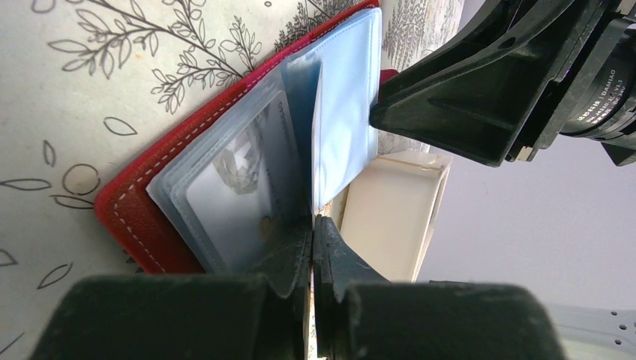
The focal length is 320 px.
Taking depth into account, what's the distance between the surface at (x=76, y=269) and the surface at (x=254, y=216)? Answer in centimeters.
about 5.4 centimeters
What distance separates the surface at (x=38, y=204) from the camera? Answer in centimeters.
about 6.3 centimeters
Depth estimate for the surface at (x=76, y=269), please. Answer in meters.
about 0.073 meters
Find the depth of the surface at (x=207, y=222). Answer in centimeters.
about 9.5 centimeters
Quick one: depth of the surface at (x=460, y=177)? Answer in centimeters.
about 74.0 centimeters
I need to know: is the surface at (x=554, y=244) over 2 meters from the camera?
no
